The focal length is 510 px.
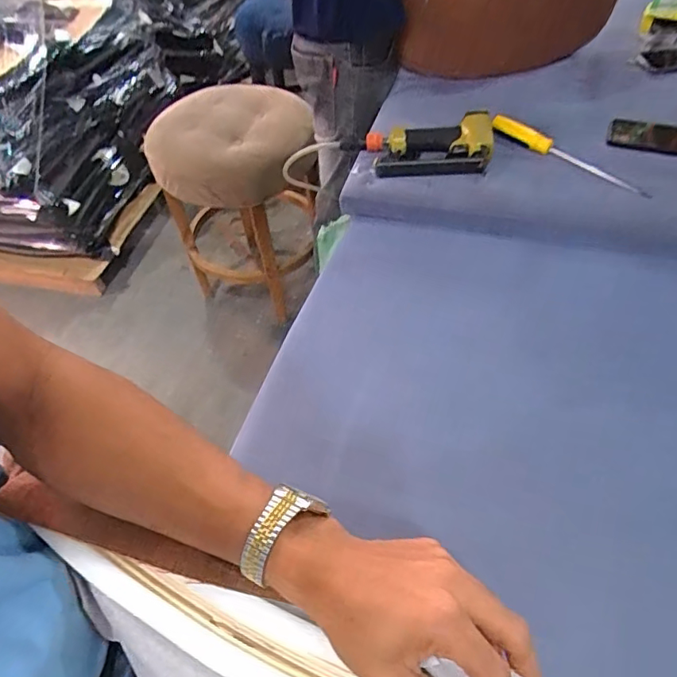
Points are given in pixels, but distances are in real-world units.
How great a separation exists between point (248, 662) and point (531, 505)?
33.4cm

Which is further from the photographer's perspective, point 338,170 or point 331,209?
point 331,209

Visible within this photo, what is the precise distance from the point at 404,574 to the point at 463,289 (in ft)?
1.786

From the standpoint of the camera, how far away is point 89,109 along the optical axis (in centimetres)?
186.9

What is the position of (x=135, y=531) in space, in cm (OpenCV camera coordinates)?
(-13.3, 12.8, 33.3)

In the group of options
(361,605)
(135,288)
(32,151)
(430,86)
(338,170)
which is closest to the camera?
(361,605)

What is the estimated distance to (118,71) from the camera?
6.413ft

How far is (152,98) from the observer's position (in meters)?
2.102

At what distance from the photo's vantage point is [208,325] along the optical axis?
1.867 meters

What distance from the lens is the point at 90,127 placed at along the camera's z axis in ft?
6.213

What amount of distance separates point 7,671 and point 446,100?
1102 millimetres

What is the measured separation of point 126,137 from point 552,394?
1.972 metres

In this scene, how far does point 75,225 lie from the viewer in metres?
1.784

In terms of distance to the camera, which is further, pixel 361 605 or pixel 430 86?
pixel 430 86

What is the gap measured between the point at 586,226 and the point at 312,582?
689 millimetres

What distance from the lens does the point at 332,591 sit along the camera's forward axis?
27.7 centimetres

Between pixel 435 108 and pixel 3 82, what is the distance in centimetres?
135.2

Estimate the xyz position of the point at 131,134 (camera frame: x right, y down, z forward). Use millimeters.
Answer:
(-798, -782, 2059)

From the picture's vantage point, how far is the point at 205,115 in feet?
4.732

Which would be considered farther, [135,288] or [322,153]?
[135,288]

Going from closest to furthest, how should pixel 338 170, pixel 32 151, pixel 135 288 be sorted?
pixel 338 170 < pixel 32 151 < pixel 135 288

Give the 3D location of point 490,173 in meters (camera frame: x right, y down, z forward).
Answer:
(0.252, -0.270, 0.866)

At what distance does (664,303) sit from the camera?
2.292 ft
